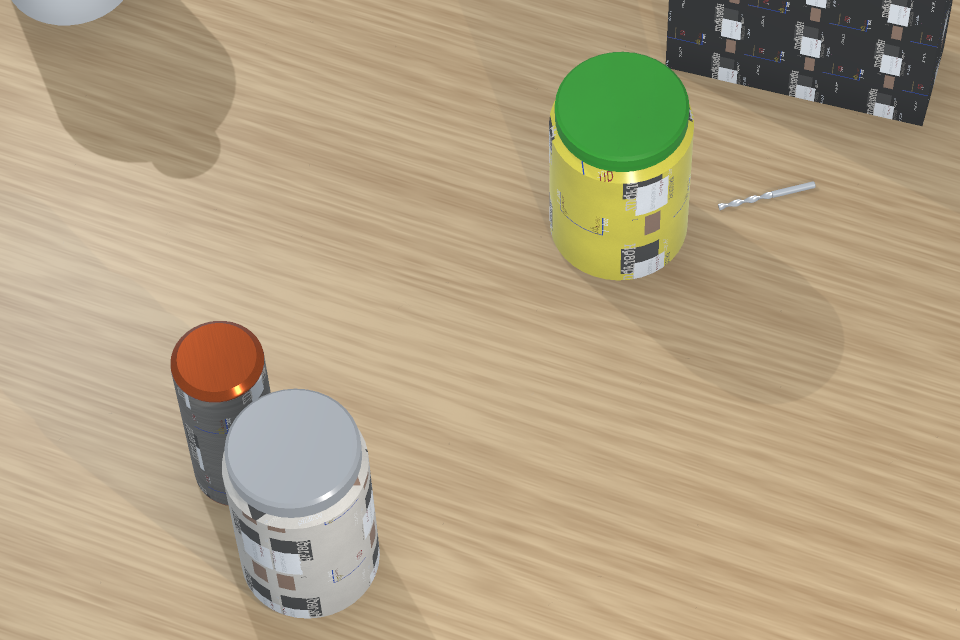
I'm curious how wide the jar near 301,503 is.
1. 0.08 m
2. 0.32 m
3. 0.64 m
4. 0.16 m
1.
Length of the straight line joining the can near 215,392 and the drill bit near 770,195?
1. 0.41 m
2. 0.85 m
1.
